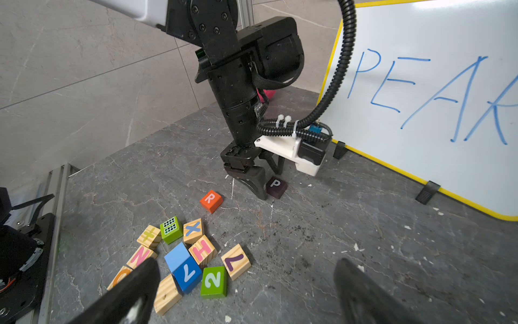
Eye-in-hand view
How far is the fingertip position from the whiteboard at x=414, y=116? About 313 mm from the whiteboard at x=414, y=116.
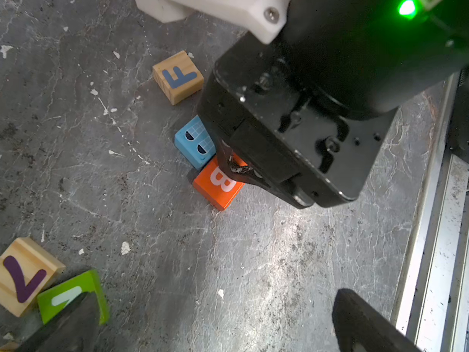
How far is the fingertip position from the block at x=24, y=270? About 122 mm from the block at x=24, y=270.
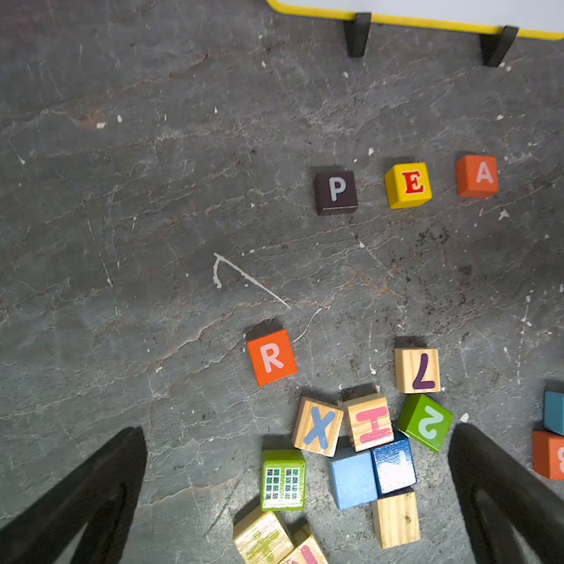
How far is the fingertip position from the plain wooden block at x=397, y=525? About 183 mm from the plain wooden block at x=397, y=525.
